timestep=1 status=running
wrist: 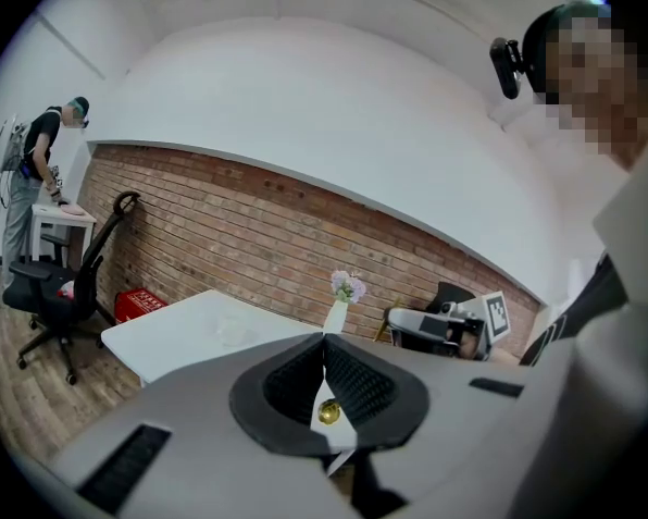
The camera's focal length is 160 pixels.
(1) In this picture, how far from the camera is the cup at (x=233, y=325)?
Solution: about 18.4 inches
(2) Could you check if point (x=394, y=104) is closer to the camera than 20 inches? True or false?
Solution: false
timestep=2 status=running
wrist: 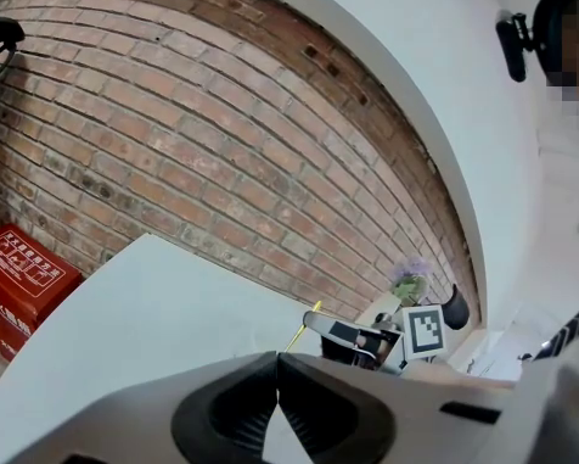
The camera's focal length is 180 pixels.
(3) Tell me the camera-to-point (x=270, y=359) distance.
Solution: about 3.4 inches
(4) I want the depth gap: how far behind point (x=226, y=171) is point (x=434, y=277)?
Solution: about 16.1 inches
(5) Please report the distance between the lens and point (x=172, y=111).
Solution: about 14.2 inches
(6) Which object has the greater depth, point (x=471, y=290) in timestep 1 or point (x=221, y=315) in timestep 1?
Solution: point (x=471, y=290) in timestep 1
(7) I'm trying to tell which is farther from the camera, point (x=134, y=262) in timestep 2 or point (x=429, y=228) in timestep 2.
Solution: point (x=429, y=228) in timestep 2
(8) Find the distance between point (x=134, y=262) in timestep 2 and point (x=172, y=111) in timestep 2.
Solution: about 14.0 inches
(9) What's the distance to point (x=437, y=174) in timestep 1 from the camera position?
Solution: about 28.4 inches
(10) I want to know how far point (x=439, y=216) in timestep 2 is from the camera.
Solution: about 28.1 inches
